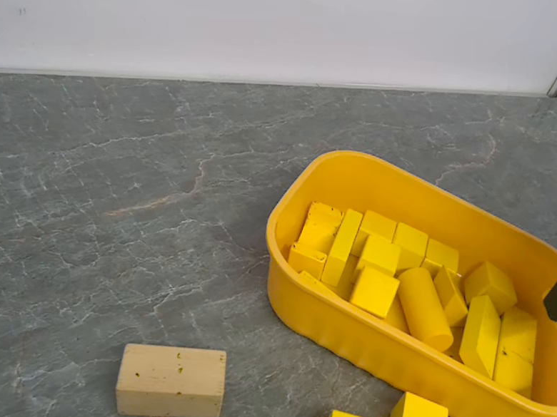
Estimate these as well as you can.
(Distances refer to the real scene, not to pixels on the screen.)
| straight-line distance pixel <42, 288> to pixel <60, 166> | 12.3 cm |
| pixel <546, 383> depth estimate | 32.8 cm |
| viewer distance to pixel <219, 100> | 55.1 cm |
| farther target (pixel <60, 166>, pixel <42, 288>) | Pixel <60, 166> |
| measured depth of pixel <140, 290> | 35.8 cm |
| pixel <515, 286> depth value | 39.6 cm |
